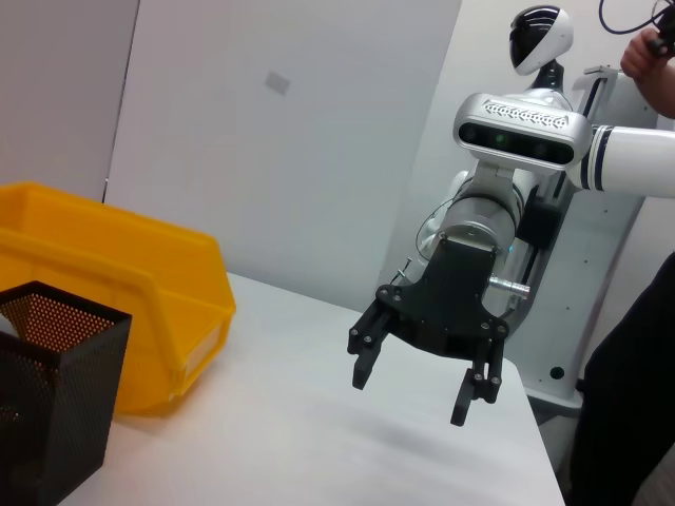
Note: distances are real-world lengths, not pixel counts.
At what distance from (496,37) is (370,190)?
6.440 feet

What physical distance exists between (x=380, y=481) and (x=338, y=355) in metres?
0.218

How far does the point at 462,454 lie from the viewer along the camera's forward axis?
56.8 centimetres

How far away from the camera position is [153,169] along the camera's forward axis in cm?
88.3

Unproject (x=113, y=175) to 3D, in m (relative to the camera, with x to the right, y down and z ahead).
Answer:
(-0.298, -0.111, 0.887)

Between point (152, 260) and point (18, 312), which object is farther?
point (152, 260)

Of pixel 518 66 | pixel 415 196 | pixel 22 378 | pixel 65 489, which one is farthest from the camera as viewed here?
pixel 415 196

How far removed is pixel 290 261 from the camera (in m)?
0.905

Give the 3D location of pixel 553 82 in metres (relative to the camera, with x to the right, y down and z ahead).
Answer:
(0.708, -0.552, 2.063)

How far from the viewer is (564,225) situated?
2.053m

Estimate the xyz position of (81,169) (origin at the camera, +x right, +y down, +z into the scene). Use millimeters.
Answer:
(-311, -109, 810)

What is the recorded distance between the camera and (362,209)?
0.883 meters

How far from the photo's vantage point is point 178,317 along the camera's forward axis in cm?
57.6

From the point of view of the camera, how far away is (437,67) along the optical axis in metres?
0.835

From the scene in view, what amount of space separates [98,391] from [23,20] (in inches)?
16.10

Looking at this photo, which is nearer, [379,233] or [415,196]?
[379,233]

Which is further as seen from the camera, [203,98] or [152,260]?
[203,98]

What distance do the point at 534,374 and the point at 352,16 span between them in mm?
1670

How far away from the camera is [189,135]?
2.854 ft

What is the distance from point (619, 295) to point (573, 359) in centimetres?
91.1

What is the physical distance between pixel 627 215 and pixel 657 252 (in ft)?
3.169

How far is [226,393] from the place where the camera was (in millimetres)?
561

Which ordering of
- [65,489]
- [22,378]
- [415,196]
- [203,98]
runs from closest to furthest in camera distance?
[22,378] < [65,489] < [203,98] < [415,196]
